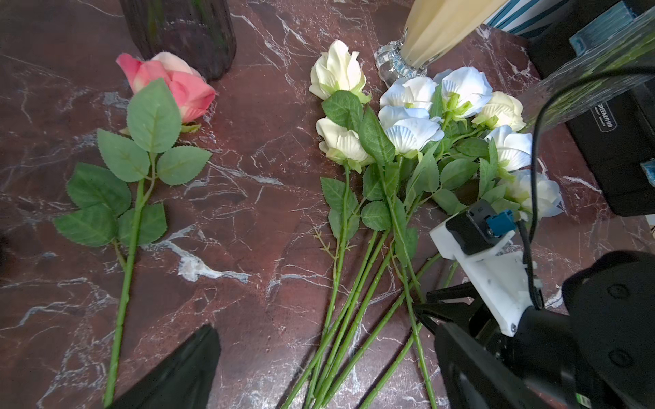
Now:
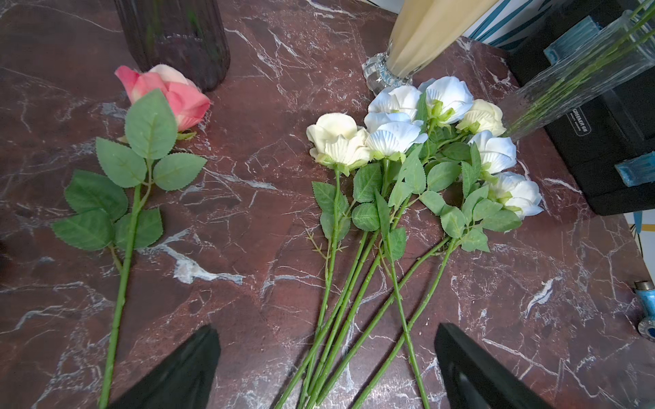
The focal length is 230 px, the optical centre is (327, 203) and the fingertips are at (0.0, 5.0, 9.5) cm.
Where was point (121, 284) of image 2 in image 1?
[124, 281]
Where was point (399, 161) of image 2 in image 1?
[416, 159]
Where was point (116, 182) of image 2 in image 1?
[119, 176]
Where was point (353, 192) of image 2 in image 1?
[363, 190]
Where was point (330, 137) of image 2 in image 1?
[342, 132]
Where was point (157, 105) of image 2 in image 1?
[160, 96]
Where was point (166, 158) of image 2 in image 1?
[170, 151]
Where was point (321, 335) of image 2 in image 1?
[328, 336]
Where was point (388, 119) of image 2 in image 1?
[406, 115]
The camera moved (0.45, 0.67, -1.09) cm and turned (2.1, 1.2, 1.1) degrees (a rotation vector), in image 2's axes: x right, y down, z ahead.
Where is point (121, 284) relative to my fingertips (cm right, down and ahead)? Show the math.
In image 1: (124, 281)
Lens distortion: small
Without the rotation = (124, 281) rotated by (-2.1, -1.2, -1.1) degrees = (114, 296)
Shift in y = 296 − 284 = 12 px
Pixels from centre = 296 − 203 = 93 px
Depth = (focal length × move down − pixels from centre × move ahead) / shift = (230 × 0.67 − 93 × (-1.09)) / 12 = (154.1 − (-101.37)) / 12 = 255.47 / 12 = 21.3 cm
Right of the camera ≈ -19.2 cm
Down from the camera ≈ 7.0 cm
Offset = (right, down, depth) − fingertips = (-19.2, 7.0, 21.3) − (0.0, 5.0, 9.5) = (-19.2, 2.0, 11.8) cm
Would closing now pinch that exact spot? no
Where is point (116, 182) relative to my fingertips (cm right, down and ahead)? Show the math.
In image 1: (119, 176)
Lens distortion: small
Without the rotation = (119, 176) rotated by (-2.1, -1.2, -1.1) degrees = (110, 188)
Shift in x = 110 − 116 = -6 px, too small to triangulate
Depth by eye ≈ 22.2 cm
Right of the camera = (x − centre x) × depth / focal length = (116 − 327) × 22.2 / 230 = -20.4 cm
Down from the camera = (y − centre y) × depth / focal length = (182 − 203) × 22.2 / 230 = -2.0 cm
Offset = (right, down, depth) − fingertips = (-20.4, -2.0, 22.2) − (0.0, 5.0, 9.5) = (-20.4, -7.0, 12.7) cm
Would closing now pinch that exact spot? no
